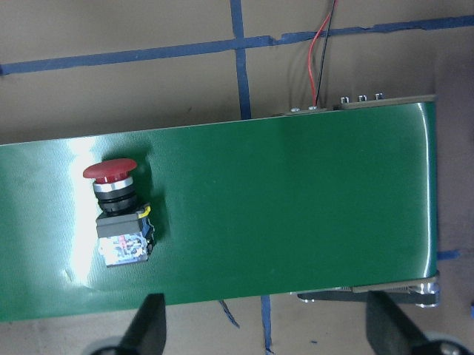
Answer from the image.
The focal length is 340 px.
Length of the red-capped button (longest side)? Answer in a sentence.
It measures roughly 3.9cm.
Determine whether the red-capped button is wider than 4cm. Yes or no?
No
How far away from the viewer does the red-capped button sit? Answer in a sentence.
I'd say 25.8cm.
